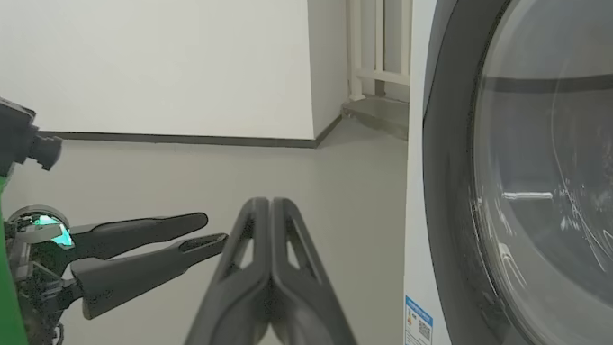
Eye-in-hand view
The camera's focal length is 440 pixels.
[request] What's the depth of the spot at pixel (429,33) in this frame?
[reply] 53.3 cm.
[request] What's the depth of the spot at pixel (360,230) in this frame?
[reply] 109.4 cm.
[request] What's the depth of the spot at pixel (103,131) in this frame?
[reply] 188.9 cm.
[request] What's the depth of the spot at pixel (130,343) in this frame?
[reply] 78.0 cm.
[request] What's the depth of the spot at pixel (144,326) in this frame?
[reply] 81.7 cm.
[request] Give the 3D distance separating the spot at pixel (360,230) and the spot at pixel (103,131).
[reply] 134.0 cm.
